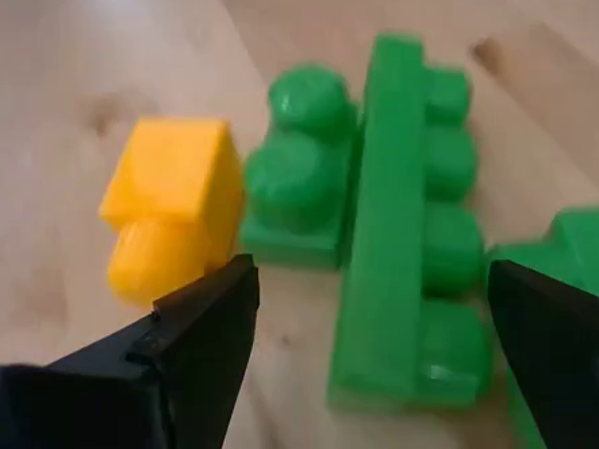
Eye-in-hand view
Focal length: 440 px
Q1. If the picture were mirrored horizontally, on which side of the yellow brick at (166, 199) would the long green brick at (404, 233) show up, right or left?
A1. Left

Q2. To carry the long green brick at (404, 233) over to the yellow brick at (166, 199), should the arm head toward the left side of the frame?
A2. Yes

